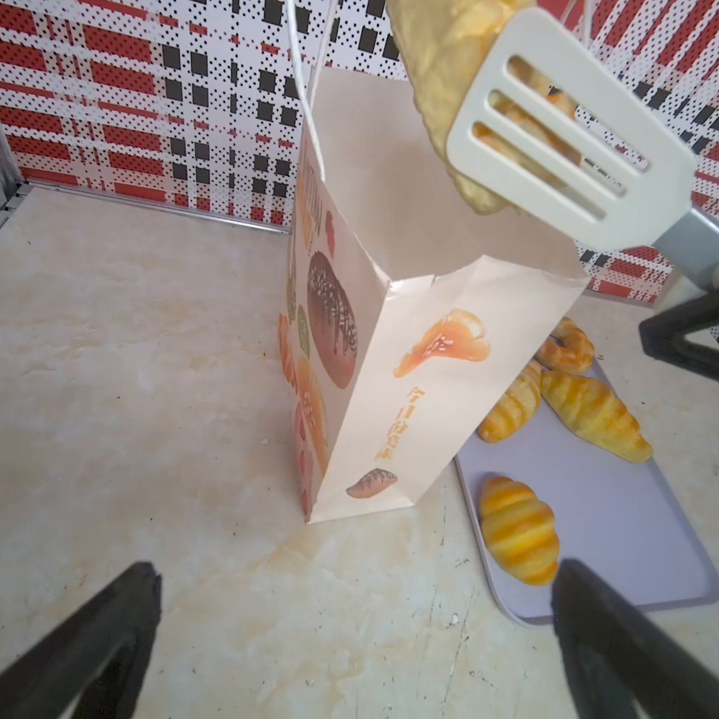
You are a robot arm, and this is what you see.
Report the distance the paper bag at x=426, y=405 lies ahead of the fingertips along the gripper's heading. (Unit: cm) Just the number.

14.7

How far left or right of the fingertips is the paper bag at x=426, y=405 in cm?

right by 4.6

